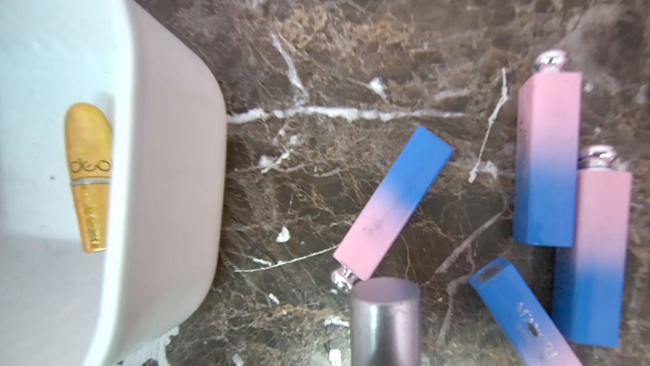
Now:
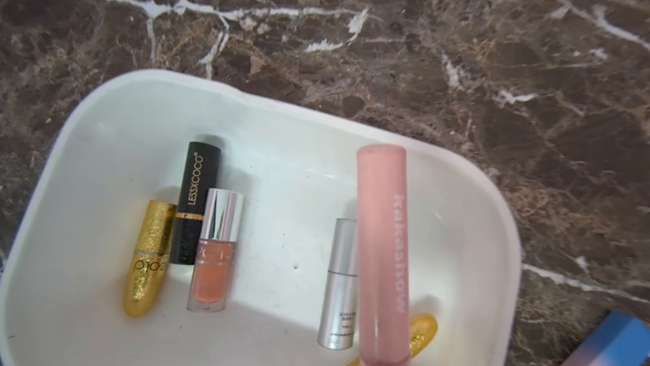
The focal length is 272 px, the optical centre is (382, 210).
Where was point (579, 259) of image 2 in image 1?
[374, 83]
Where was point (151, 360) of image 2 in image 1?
out of view
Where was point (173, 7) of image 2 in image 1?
out of view
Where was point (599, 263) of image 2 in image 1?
[399, 81]
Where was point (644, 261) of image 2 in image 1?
[454, 64]
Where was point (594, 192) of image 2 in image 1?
out of view
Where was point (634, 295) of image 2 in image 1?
[445, 111]
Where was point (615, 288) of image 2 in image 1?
[421, 108]
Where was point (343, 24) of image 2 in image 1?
out of view
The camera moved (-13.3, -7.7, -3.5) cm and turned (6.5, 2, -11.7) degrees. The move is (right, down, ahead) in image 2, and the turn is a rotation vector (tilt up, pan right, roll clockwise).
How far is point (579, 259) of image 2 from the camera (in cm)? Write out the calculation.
Match in image 1: (374, 83)
Lens distortion: small, but non-square pixels can throw off triangulation
Depth by eye ≈ 18.5 cm
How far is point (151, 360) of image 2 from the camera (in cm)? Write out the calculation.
Match in image 1: out of view, so can't triangulate
Depth by eye ≈ 16.7 cm
